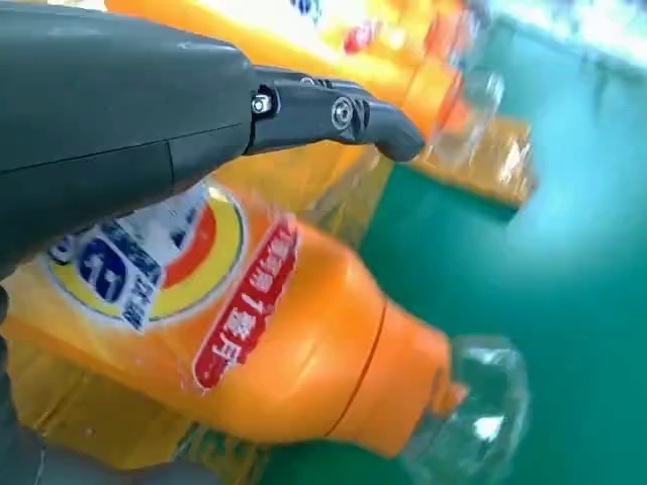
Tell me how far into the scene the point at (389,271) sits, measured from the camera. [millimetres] 247 millimetres
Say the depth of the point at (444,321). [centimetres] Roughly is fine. 23 centimetres
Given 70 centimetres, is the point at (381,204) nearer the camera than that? yes
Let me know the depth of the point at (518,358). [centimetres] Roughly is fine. 23 centimetres
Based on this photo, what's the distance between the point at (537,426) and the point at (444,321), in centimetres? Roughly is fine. 6 centimetres
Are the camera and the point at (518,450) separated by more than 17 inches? no
